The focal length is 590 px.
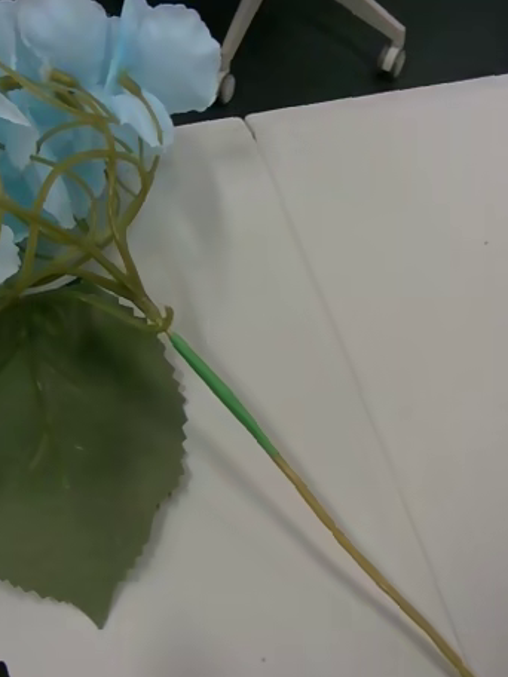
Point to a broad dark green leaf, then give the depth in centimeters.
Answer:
(52, 460), 16.8 centimeters

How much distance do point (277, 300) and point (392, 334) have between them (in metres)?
0.04

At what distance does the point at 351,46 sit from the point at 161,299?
1.37 m

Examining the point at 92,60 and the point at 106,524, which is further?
the point at 92,60

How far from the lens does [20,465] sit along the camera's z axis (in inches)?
6.52

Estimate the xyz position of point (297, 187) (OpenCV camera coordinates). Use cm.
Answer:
(1.7, -5.8, 23.1)

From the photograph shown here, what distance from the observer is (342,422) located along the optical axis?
0.18 m

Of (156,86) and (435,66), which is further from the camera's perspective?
(435,66)

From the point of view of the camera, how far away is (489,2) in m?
1.49

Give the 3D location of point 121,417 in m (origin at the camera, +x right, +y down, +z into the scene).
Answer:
(-0.041, 0.025, 0.179)

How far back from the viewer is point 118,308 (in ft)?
0.65

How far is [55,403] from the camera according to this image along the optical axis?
18.0cm

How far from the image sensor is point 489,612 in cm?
15.9

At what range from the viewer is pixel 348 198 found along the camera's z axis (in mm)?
230

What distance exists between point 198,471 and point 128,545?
0.098 ft

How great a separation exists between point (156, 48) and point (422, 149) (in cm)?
11.4

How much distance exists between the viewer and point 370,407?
7.41 inches

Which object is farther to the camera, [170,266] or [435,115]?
[435,115]
